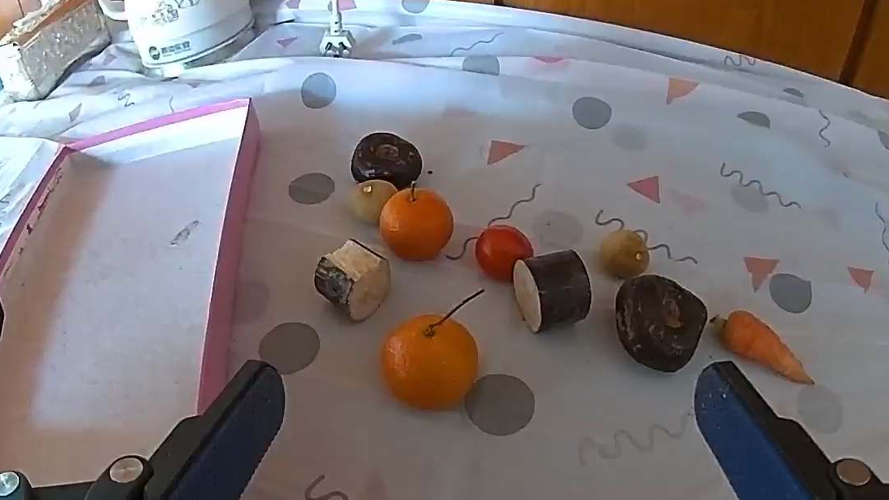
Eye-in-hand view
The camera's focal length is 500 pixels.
1. Which of the cut log-like chunk or the carrot would come nearer the other if slid rightward in the camera's view?
The cut log-like chunk
2. Poking the red fruit seen at (504, 252) so it drifts toward the carrot: left or right side, as the camera sees it?
Left
3. If a wiper moved leftward across the whole photo, which would it pass later, the cut log-like chunk or the red fruit seen at (504, 252)?
The cut log-like chunk
